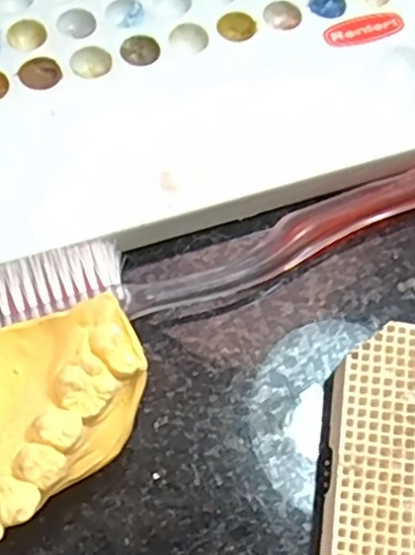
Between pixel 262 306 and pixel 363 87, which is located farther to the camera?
pixel 363 87

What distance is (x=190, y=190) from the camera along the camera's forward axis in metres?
0.178

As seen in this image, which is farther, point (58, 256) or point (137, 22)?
point (137, 22)

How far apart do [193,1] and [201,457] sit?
12.5cm

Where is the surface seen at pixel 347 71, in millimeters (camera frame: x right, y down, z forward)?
(37, -54, 200)

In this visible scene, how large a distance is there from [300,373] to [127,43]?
3.92 inches

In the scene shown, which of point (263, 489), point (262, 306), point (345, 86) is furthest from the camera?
point (345, 86)

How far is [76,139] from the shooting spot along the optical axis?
0.592 ft

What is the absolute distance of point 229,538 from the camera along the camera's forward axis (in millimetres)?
151

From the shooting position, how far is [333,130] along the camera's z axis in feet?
0.629

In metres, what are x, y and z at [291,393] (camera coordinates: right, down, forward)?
(0.020, 0.028, 0.169)

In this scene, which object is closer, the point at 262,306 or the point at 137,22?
the point at 262,306

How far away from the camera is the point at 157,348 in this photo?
0.558ft

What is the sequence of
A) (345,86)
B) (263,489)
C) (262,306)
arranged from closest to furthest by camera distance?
1. (263,489)
2. (262,306)
3. (345,86)

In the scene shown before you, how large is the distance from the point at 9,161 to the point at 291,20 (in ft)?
0.289

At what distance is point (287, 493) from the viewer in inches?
6.18

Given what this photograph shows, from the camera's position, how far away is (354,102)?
19.6 cm

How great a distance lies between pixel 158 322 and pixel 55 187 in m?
0.041

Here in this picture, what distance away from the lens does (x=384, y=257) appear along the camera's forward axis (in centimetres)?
18.8

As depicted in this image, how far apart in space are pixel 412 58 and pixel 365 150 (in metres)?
0.034

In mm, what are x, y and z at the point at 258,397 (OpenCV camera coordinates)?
(12, 29, 167)

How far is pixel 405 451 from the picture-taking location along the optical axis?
0.155 m

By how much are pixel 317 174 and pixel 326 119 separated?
1.8 centimetres
